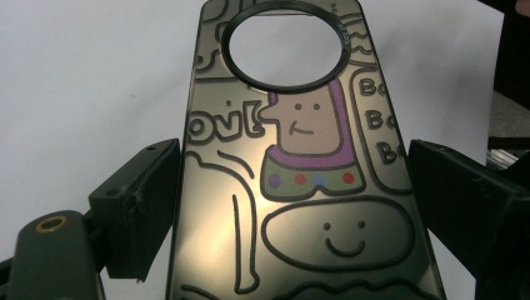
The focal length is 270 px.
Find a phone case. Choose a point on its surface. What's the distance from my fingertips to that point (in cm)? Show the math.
Where the fingertips would meet: pixel (289, 154), depth ≈ 11.2 cm
Phone case: pixel (299, 228), depth ≈ 7.4 cm
Forward = object depth - fingertip depth = 7.4 - 11.2 = -3.8 cm
Right of the fingertips ≈ -0.1 cm
Down from the fingertips ≈ 1.9 cm
Total distance = √(forward² + right² + down²) = √((-3.8)² + (-0.1)² + 1.9²) = 4.2 cm
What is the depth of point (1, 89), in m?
0.173
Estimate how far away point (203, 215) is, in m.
0.075
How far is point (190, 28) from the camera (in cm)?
23.5
